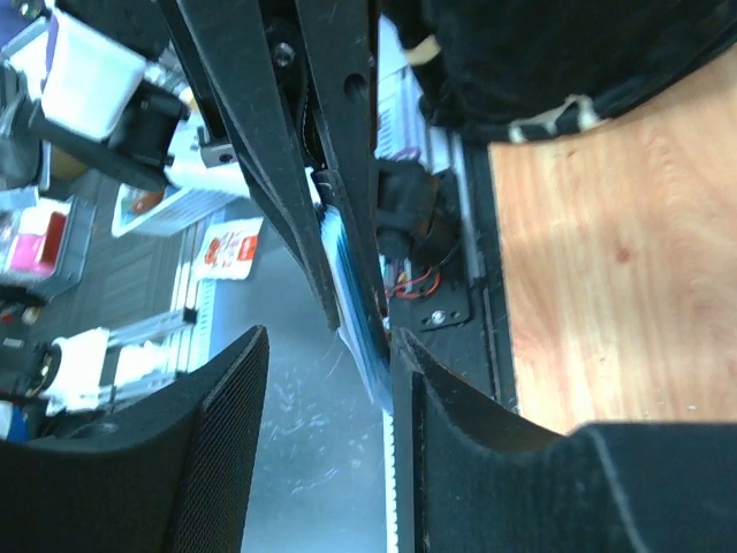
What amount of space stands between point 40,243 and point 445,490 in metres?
3.874

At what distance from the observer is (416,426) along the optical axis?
9.1 centimetres

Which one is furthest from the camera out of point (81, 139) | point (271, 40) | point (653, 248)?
point (653, 248)

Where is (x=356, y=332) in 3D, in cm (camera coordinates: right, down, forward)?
(-0.4, 1.9, 16.9)

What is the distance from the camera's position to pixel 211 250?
0.866 metres

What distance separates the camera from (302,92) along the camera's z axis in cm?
16.1

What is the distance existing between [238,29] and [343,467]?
51.5 cm

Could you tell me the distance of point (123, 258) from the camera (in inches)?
117.52

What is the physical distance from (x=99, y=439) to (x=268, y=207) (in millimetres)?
154

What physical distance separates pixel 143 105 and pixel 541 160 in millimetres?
415

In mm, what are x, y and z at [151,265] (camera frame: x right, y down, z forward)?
(-1223, -61, 2736)

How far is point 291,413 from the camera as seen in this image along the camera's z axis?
63.8cm

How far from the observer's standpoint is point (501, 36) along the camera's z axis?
444mm

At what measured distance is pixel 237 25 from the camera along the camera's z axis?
0.454 feet

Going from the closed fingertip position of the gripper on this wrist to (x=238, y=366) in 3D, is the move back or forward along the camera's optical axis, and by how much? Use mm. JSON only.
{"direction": "back", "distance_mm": 40}

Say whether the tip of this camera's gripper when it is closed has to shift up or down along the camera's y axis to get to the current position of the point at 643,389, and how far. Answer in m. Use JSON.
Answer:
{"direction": "down", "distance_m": 0.077}

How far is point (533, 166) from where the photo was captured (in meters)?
0.555

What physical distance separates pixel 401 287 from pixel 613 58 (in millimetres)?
316

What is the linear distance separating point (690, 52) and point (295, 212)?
46.3cm

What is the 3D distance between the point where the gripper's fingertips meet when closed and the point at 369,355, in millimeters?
24

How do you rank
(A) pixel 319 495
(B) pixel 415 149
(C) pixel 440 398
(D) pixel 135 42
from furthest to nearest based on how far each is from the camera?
1. (B) pixel 415 149
2. (A) pixel 319 495
3. (D) pixel 135 42
4. (C) pixel 440 398

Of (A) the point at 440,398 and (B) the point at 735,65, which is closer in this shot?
(A) the point at 440,398

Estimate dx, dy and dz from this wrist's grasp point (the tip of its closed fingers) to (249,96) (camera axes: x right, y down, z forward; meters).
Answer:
(-0.025, -0.074, 0.001)

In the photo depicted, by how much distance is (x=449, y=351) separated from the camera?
53.9 centimetres

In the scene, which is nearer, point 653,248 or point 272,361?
point 653,248

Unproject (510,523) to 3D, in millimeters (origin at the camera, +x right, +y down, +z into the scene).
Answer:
(14, 24, 48)

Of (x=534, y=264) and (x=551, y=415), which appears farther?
(x=534, y=264)
